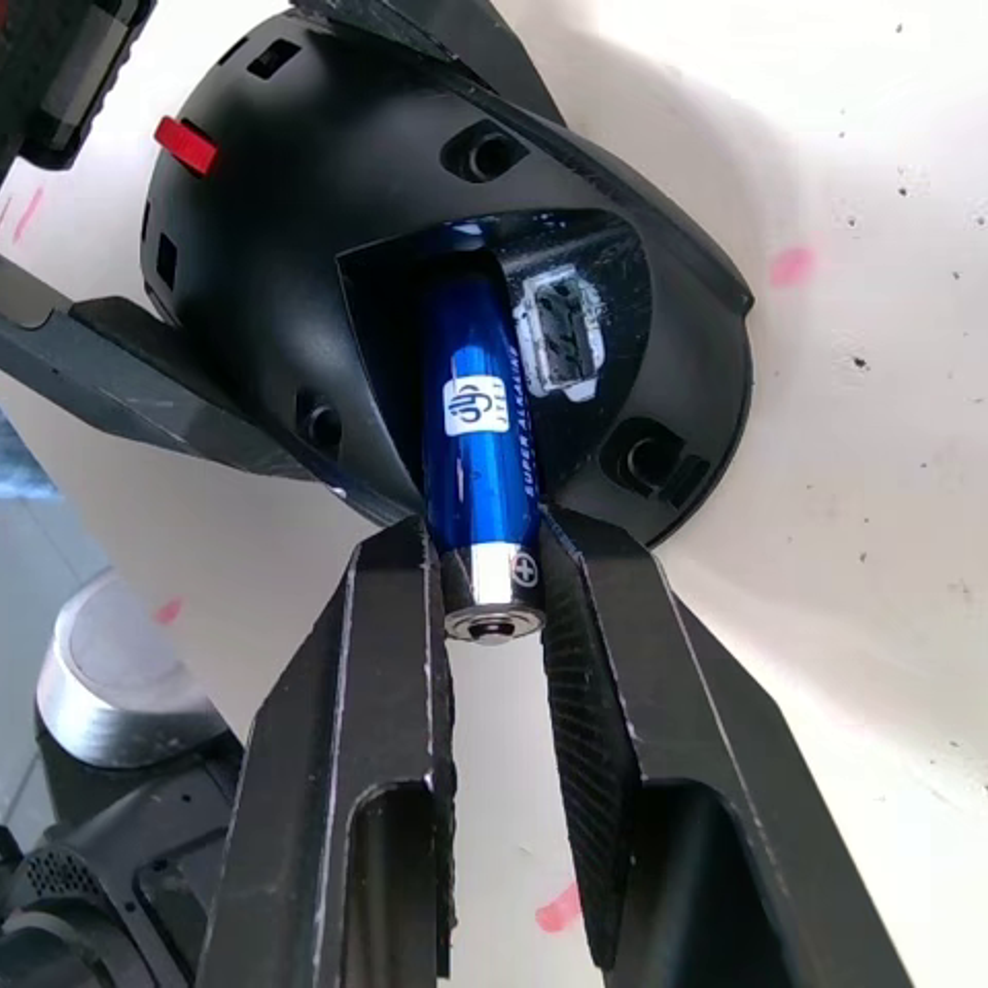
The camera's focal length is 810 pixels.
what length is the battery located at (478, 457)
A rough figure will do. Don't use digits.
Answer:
Fifty-one millimetres.
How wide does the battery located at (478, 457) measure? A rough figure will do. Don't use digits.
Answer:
Fourteen millimetres.
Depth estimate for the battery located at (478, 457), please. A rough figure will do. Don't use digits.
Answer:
One hundred one millimetres.
